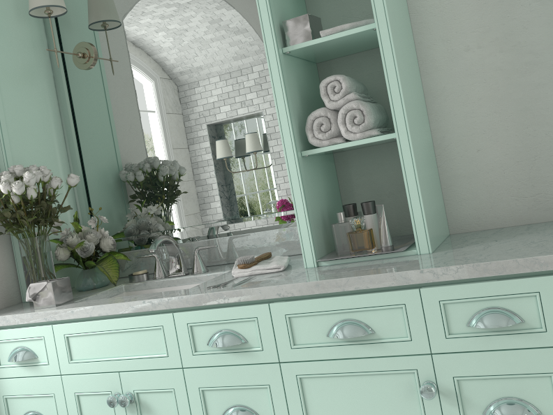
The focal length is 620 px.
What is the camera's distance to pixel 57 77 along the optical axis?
3.35 m

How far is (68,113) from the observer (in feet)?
11.0

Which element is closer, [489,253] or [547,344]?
[547,344]

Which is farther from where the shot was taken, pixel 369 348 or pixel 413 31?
pixel 413 31

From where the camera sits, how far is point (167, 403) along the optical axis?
2.42 meters

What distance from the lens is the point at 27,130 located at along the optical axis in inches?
124

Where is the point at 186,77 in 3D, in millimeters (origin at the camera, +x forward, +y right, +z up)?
(3050, -448, 646)

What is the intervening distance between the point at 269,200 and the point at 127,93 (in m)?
0.96

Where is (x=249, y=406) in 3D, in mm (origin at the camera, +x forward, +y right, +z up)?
(2277, -96, -717)

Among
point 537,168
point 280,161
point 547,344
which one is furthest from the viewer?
point 280,161

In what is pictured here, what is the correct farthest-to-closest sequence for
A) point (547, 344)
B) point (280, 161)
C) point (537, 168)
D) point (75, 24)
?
1. point (75, 24)
2. point (280, 161)
3. point (537, 168)
4. point (547, 344)

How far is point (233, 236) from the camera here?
9.92 ft

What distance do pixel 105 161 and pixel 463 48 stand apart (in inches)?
75.2

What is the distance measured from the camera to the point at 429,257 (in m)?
2.15

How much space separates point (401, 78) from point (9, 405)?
2.16m

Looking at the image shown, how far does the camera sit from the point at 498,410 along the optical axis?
1.89 metres

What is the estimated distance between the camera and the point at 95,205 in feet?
11.0

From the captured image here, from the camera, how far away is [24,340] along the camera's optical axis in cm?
268

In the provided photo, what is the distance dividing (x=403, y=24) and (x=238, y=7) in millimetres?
857

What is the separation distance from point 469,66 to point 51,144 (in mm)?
2148

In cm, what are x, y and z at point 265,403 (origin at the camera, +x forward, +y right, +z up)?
(225, -4, -70)

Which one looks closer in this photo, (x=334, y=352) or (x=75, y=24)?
(x=334, y=352)

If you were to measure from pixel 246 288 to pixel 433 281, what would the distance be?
667 mm
